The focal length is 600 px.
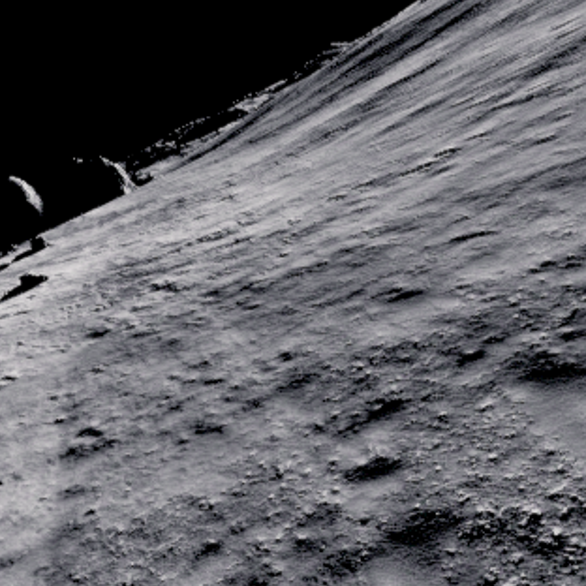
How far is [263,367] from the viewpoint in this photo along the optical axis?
36.9 feet

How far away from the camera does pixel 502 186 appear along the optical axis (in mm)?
13024

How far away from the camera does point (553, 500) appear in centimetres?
564

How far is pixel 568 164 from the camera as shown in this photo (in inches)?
477

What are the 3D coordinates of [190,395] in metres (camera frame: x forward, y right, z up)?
(11.64, -1.88, -1.87)

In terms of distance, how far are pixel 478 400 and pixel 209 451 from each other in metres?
4.32

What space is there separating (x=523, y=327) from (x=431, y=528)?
10.6 feet

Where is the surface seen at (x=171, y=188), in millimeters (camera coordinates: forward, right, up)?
(60561, -11987, 10627)

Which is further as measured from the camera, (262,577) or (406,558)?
(262,577)

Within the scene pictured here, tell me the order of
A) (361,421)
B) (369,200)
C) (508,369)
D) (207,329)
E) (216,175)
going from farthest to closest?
(216,175) > (369,200) > (207,329) > (361,421) > (508,369)

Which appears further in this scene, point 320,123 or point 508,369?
point 320,123

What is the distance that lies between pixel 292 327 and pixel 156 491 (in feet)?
13.4

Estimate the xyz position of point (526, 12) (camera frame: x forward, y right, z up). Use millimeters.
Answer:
(38593, 16045, 19266)

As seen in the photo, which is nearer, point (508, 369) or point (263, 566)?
point (263, 566)

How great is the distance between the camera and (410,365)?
8790mm

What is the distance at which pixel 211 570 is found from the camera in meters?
7.36

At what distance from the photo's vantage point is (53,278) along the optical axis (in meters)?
32.8

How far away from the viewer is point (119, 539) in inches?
345

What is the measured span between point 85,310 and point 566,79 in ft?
58.9

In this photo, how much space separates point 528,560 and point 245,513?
3.71m

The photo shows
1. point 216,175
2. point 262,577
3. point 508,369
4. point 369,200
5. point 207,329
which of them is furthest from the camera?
point 216,175

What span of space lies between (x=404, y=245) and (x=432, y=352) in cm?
457

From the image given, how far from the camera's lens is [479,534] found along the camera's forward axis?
579cm
